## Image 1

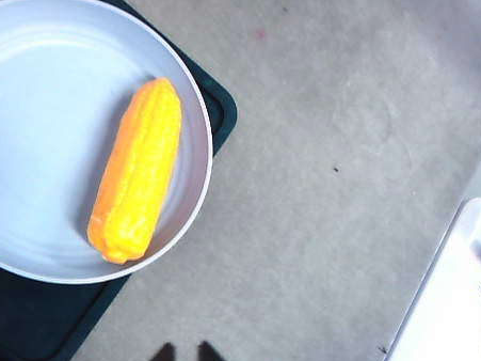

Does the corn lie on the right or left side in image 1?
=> left
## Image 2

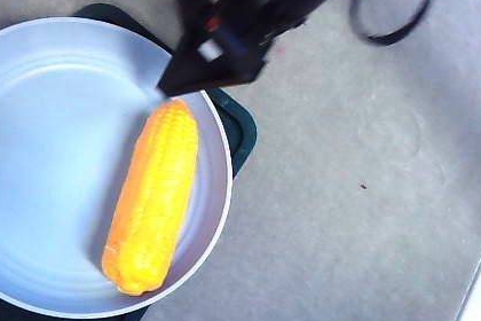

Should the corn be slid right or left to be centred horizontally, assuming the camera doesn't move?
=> right
